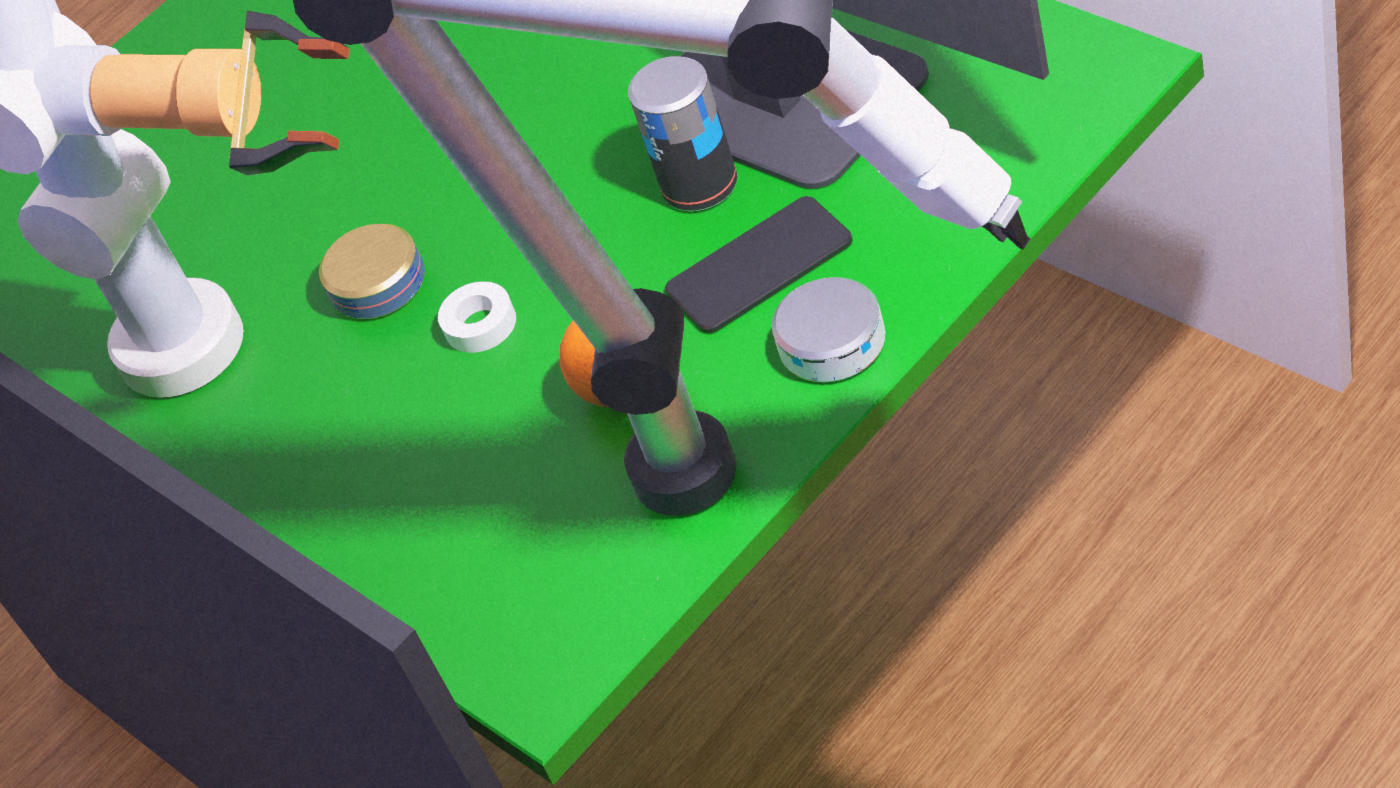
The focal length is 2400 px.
depth order the spot at pixel [446, 185] vs the spot at pixel [905, 618] - farther: the spot at pixel [905, 618]
camera depth of the phone near [758, 264]: 195 centimetres
farther one between the spot at pixel [549, 389] and the spot at pixel [1184, 659]: the spot at pixel [1184, 659]
distance between the can near [828, 329] and the phone near [758, 264]: 13 centimetres
